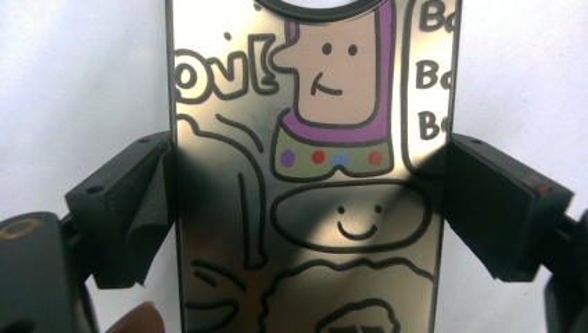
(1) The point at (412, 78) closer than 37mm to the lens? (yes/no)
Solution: no
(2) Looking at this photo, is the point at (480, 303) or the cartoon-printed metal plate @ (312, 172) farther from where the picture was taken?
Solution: The point at (480, 303) is further away.
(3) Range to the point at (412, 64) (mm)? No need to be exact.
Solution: Approximately 78mm.
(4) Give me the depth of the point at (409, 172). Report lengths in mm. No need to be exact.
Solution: It's 79mm away.
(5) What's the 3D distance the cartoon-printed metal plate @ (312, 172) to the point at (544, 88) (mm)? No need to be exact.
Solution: Somewhere around 82mm.
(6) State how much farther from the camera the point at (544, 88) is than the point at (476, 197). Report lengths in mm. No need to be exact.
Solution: About 23mm.
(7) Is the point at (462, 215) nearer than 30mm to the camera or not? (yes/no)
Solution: no
